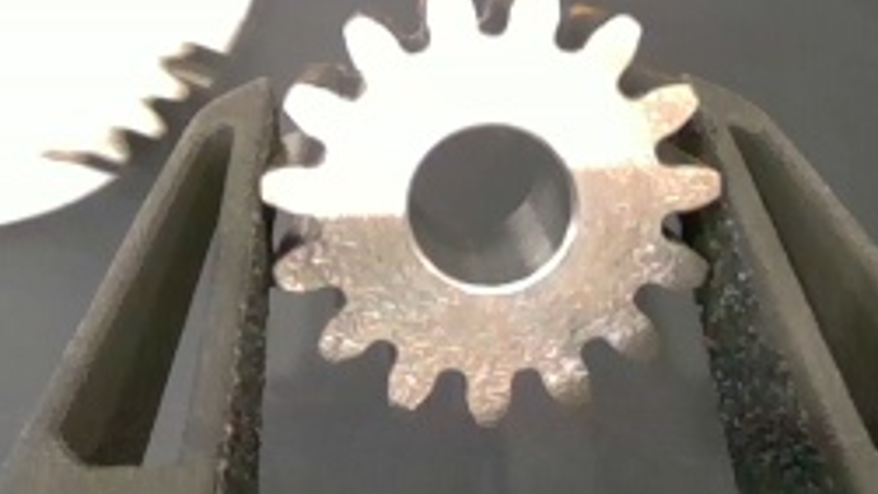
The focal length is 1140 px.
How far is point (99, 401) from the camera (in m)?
0.08
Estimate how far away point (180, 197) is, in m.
0.10
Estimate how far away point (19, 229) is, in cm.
23.5
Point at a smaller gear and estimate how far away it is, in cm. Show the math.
Position in the image: (484, 320)
Edges: (286, 242), (658, 156)
Apparent span = sqrt((658 - 286)^2 + (242 - 156)^2) = 382 px
Physical span ≈ 3.5 cm
Distance from the camera = focal length * physical span / apparent span = 1140 * 3.5 / 382 = 10.4 cm
